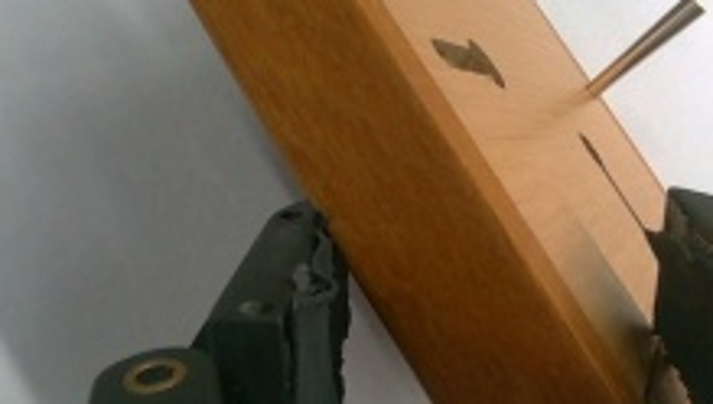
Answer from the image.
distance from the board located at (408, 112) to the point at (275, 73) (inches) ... 0.7
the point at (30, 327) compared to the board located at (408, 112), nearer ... board located at (408, 112)
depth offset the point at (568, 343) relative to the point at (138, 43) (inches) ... -4.2
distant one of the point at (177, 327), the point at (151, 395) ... point at (177, 327)
